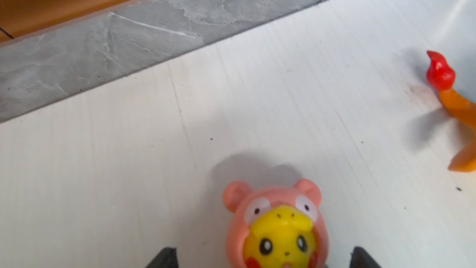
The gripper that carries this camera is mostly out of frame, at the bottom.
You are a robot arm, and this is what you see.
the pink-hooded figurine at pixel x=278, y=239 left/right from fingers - 0.6 cm to the right
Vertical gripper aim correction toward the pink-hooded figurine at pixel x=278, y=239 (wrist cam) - up
